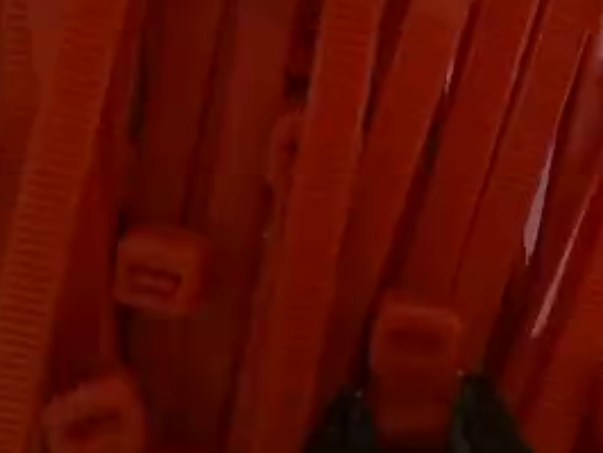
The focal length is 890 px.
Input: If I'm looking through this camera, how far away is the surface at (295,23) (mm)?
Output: The surface at (295,23) sits about 92 millimetres away.
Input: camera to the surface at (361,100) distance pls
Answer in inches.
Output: Looks like 3.5 inches.
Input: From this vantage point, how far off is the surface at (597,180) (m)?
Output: It's roughly 0.096 metres from the lens.
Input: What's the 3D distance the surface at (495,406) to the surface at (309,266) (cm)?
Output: That's roughly 2.3 centimetres.
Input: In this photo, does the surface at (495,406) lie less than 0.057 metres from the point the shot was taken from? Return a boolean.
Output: false
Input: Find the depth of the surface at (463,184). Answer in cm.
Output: 9.5 centimetres.
